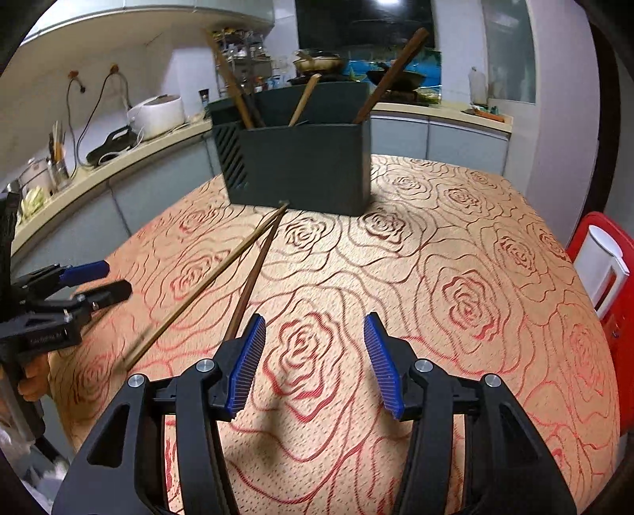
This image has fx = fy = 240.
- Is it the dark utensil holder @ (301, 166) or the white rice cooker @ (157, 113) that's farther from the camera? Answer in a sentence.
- In terms of distance to the camera, between the dark utensil holder @ (301, 166) and the white rice cooker @ (157, 113) the larger belongs to the white rice cooker.
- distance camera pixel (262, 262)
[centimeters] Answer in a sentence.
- Seen from the camera, pixel (262, 262) lies at a depth of 24.0 centimeters.
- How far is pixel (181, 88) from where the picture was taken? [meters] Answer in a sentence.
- From the viewpoint of this photo, pixel (181, 88) is 0.929 meters away.
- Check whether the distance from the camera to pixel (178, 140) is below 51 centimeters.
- No.
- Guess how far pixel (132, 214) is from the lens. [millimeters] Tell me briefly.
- The range from the camera to pixel (132, 214) is 609 millimeters.
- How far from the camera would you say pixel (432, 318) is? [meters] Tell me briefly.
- The distance between the lens and pixel (432, 318) is 0.171 meters.
